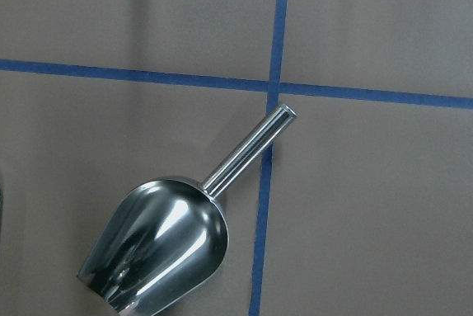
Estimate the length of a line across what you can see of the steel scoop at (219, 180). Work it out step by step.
Real size ≈ 23.1 cm
Opposite edges: (107, 301), (288, 107)
Apparent size = sqrt((288 - 107)^2 + (301 - 107)^2) = 265 px
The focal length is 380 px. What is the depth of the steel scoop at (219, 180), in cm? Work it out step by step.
Depth = focal length * real size / apparent size = 380 * 23.1 / 265 = 33.1 cm
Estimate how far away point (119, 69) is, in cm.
35.2
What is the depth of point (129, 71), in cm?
35.2
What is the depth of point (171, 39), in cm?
35.2
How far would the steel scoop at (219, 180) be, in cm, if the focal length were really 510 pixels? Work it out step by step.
Depth = focal length * real size / apparent size = 510 * 23.1 / 265 = 44.5 cm
